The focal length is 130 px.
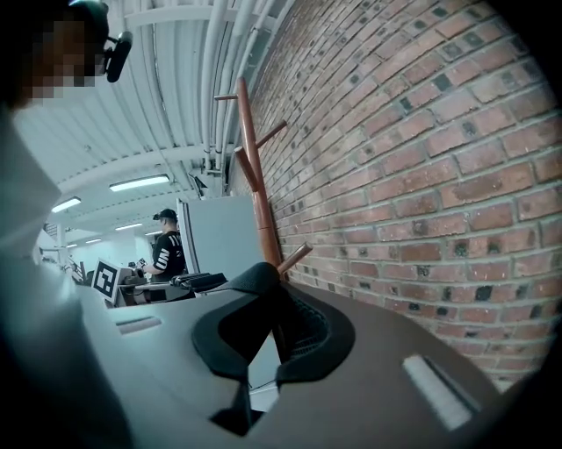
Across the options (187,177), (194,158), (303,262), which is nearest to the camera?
(303,262)

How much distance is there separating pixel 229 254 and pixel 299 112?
0.83m

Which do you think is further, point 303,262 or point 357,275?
point 303,262

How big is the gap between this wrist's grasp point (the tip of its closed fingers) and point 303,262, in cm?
65.6

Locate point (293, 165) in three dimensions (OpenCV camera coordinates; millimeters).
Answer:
(62, -281, 631)

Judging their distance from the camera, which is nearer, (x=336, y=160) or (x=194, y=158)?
(x=336, y=160)

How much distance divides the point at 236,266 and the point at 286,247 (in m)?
0.34

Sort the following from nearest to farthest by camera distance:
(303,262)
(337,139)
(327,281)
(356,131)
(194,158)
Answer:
(356,131)
(337,139)
(327,281)
(303,262)
(194,158)

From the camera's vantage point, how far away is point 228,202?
0.78 m

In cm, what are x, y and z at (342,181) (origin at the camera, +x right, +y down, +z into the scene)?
(20.5, -13.6, 41.3)

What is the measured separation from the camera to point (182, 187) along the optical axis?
10.216ft

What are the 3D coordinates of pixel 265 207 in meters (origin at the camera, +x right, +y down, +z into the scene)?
(-0.031, -0.027, 0.256)

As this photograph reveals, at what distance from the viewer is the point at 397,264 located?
0.947 feet

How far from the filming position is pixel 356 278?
424 mm

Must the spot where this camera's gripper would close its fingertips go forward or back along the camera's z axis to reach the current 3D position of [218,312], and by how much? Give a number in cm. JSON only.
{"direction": "back", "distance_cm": 4.9}

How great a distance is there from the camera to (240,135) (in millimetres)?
1452

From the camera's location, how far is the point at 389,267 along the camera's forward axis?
1.020ft

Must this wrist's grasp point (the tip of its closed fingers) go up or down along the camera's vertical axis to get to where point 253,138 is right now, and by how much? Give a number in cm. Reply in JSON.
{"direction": "up", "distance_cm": 24.3}

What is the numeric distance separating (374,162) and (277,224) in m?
0.71

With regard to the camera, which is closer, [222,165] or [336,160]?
[336,160]

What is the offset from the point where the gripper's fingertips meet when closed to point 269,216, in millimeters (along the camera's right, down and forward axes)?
(-17, -63, 151)

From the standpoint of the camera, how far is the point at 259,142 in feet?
0.90

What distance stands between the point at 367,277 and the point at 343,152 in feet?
1.40

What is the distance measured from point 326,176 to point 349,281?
1.365 feet

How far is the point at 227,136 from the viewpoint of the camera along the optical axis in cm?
140.6

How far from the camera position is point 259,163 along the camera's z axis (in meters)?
0.27

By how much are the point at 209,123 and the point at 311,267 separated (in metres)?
1.70
